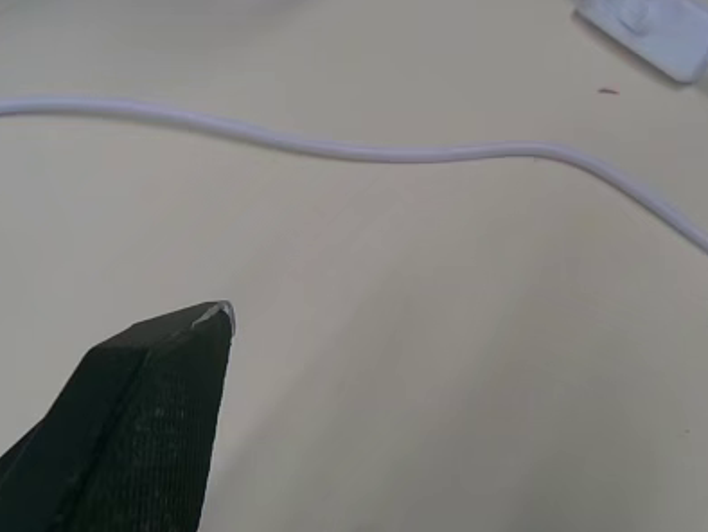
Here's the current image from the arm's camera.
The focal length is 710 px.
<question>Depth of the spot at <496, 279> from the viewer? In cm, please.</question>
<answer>21</answer>
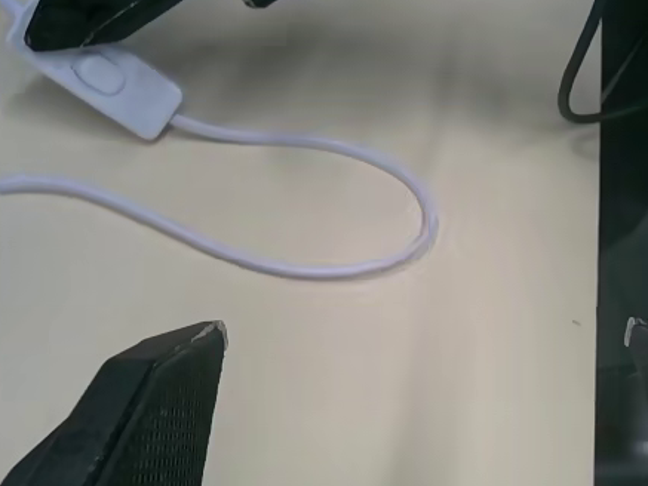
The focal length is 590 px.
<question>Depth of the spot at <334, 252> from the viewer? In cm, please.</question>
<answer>24</answer>
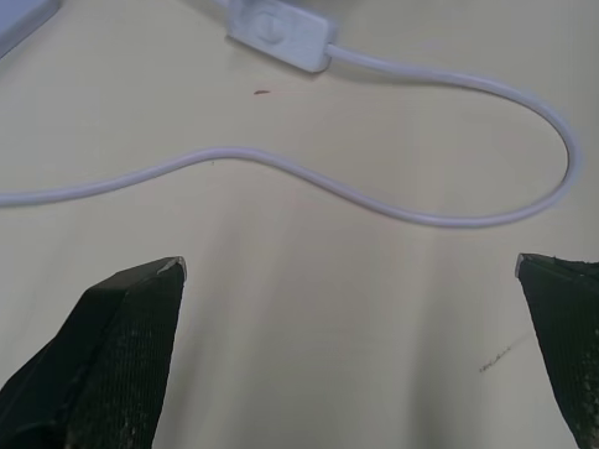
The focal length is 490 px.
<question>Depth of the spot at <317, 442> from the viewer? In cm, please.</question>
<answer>15</answer>
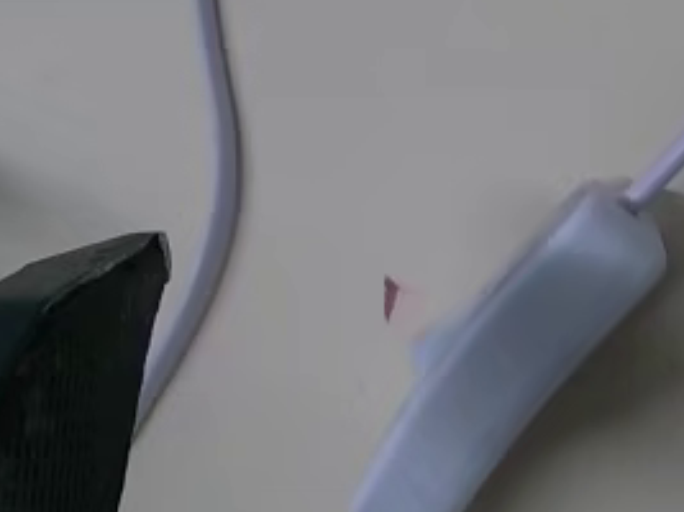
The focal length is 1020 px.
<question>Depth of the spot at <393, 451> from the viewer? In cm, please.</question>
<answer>13</answer>
